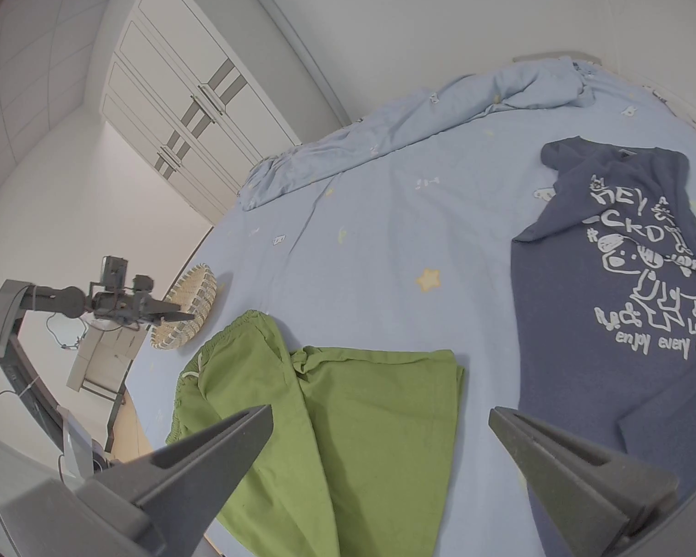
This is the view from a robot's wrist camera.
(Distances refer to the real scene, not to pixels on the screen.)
As the crow flies, point <436, 239> to point <482, 186> is 13.8cm.
In the real scene, point <210, 184> and point <438, 287> are separated by 213.2cm, point to point.
From the lens, point <210, 184> is about 180.3cm away.
The camera is separated from point <460, 322> by 23.7cm.
Seen from the camera, point <291, 143> lies at a depth of 131.1cm.
In camera coordinates, point <438, 287> has a depth of 28.0cm.
The distance separating point <291, 143> and point <300, 408> is roughly 144.8cm.
In terms of distance to the camera, between point <300, 408> and point <436, 239> the larger belongs to point <436, 239>.
